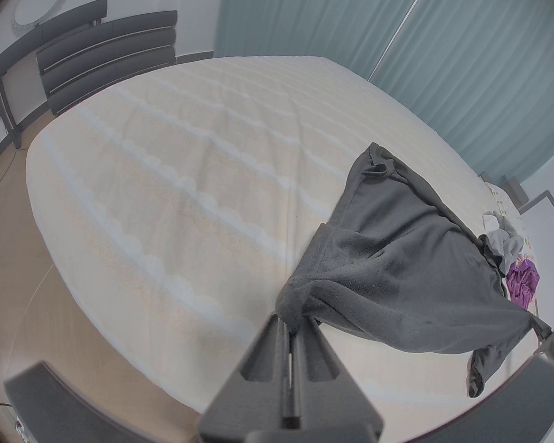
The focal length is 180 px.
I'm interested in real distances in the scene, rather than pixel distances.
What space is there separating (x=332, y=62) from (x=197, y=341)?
4.601ft

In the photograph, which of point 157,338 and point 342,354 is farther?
point 342,354

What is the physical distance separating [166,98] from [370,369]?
456 millimetres

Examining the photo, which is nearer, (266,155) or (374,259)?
(374,259)

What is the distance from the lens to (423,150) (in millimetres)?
450

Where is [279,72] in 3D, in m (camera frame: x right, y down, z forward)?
(-0.001, -0.438, 0.429)

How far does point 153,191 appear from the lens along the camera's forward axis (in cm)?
15.5

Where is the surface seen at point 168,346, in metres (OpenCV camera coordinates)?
(-0.081, 0.090, 0.103)

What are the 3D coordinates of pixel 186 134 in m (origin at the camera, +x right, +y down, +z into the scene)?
(-0.118, -0.111, 0.204)

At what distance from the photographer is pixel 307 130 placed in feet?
0.913

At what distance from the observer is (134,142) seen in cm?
17.7

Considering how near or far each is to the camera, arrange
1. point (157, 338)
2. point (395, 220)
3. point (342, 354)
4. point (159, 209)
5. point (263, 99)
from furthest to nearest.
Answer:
point (263, 99) > point (395, 220) > point (159, 209) > point (342, 354) > point (157, 338)

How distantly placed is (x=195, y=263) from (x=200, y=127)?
0.183 m

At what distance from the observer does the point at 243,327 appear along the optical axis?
0.123m

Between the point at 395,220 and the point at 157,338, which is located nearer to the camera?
the point at 157,338

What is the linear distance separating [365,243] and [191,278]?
17.0cm

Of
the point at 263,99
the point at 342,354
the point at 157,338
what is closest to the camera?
the point at 157,338

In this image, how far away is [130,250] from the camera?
0.126 meters

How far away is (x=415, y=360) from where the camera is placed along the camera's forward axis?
5.21 inches

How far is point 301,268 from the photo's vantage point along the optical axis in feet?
0.504

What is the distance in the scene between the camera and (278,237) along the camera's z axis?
0.167m

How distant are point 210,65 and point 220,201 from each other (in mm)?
434

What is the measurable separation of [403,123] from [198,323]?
0.845 metres
